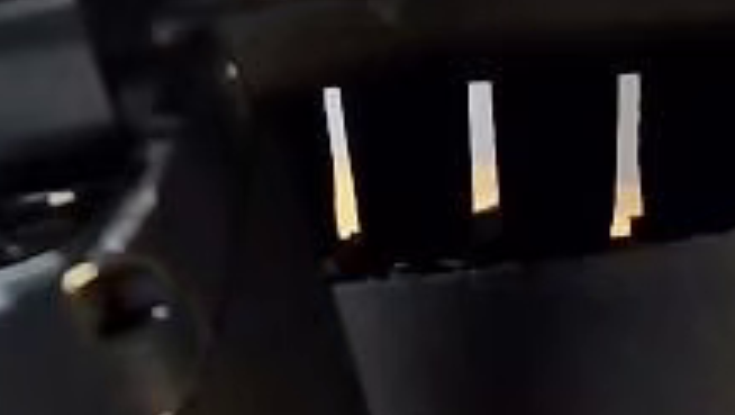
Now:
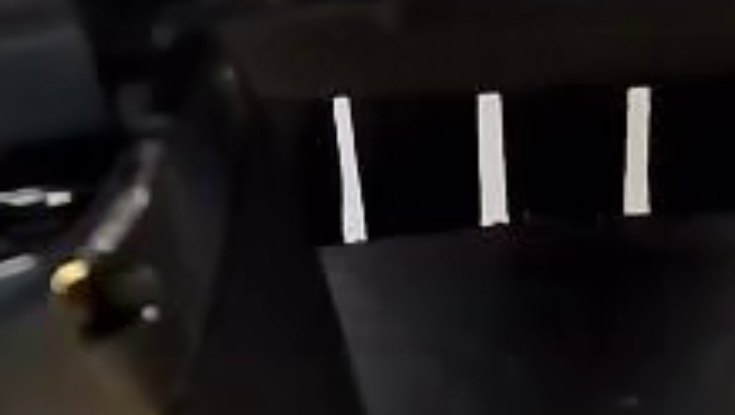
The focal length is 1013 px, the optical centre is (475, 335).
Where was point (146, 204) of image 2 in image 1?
on the gripper
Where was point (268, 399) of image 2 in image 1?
on the gripper
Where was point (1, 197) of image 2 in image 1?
on the gripper
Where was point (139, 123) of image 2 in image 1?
on the gripper
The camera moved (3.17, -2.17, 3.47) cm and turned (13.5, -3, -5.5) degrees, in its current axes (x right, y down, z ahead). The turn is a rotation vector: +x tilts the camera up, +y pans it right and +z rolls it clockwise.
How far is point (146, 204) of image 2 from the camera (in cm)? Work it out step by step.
In image 1: it moves with the camera, so can't triangulate
Estimated depth ≈ 5.8 cm
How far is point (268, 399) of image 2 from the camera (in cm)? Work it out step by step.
In image 1: it moves with the camera, so can't triangulate
Estimated depth ≈ 6.6 cm
